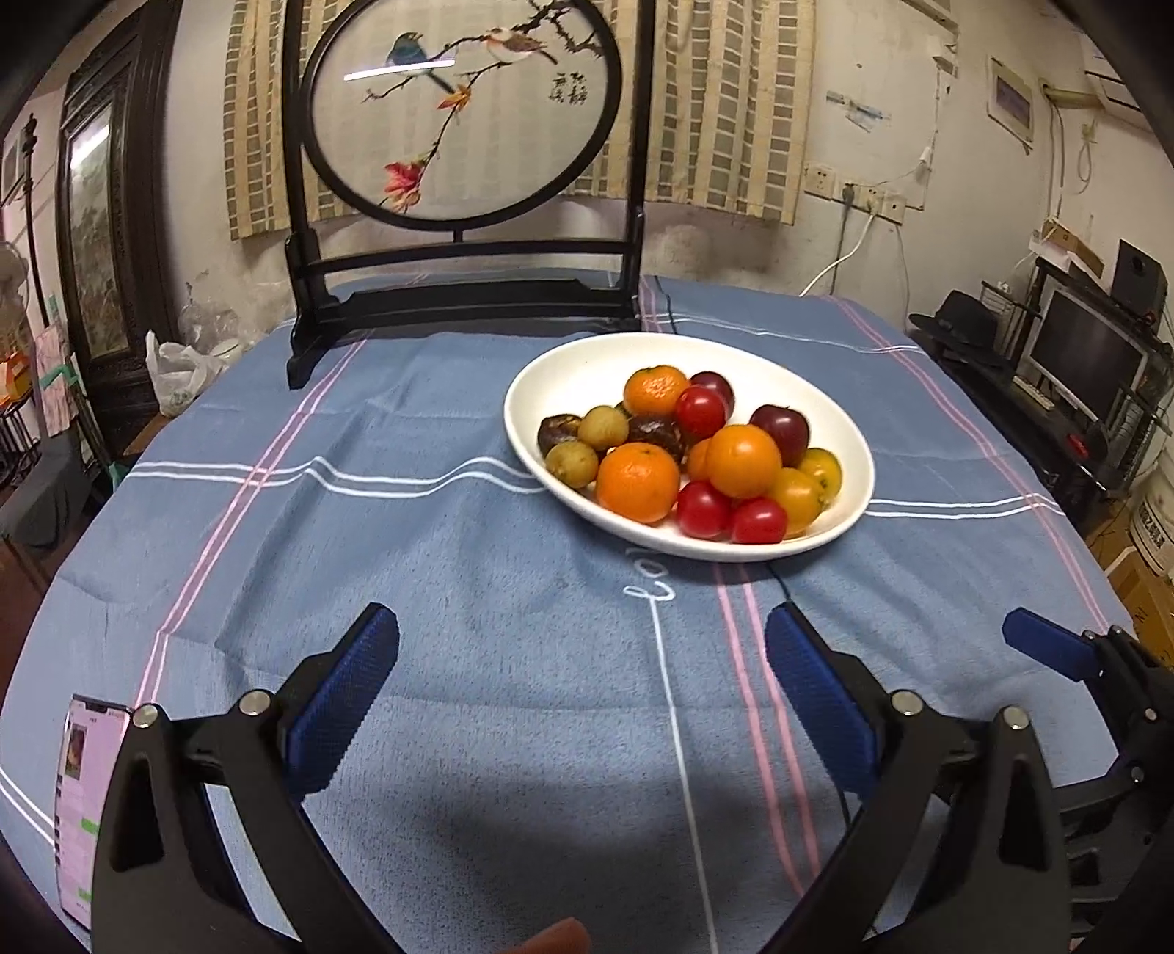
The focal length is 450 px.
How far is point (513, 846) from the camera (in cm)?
12.6
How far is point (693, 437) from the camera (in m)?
0.26
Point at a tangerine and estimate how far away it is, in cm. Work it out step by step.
Pixel: (637, 481)
Endpoints: (599, 465), (677, 495)
Apparent size = √((677 - 599)² + (495 - 465)²) = 84 px
True size ≈ 4.3 cm
Distance from the camera = focal length · true size / apparent size = 450 · 4.3 / 84 = 23.0 cm
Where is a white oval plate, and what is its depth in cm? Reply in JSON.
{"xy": [585, 372], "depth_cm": 35.7}
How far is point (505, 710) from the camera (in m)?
0.17
